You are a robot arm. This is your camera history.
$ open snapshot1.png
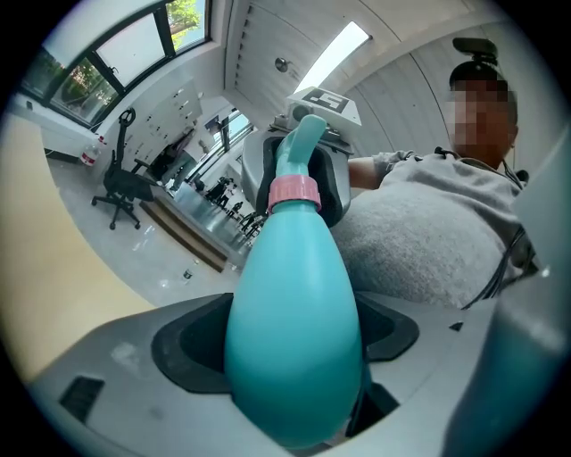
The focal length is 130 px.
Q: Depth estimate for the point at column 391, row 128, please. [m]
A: 1.182 m
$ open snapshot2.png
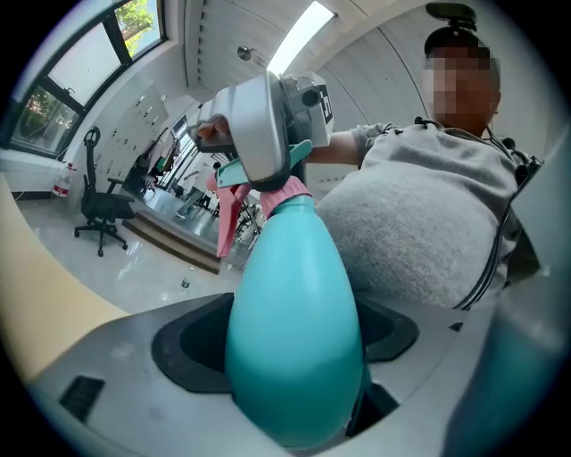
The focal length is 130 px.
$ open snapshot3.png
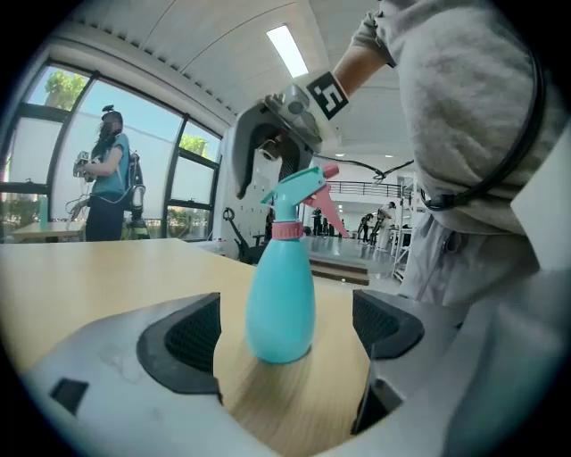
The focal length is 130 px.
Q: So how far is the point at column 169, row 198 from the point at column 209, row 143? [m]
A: 1.381 m
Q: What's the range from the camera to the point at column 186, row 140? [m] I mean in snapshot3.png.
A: 1.811 m
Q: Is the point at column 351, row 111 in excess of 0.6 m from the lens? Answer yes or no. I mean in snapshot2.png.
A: Yes
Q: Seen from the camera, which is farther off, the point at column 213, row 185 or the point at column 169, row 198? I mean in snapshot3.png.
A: The point at column 213, row 185
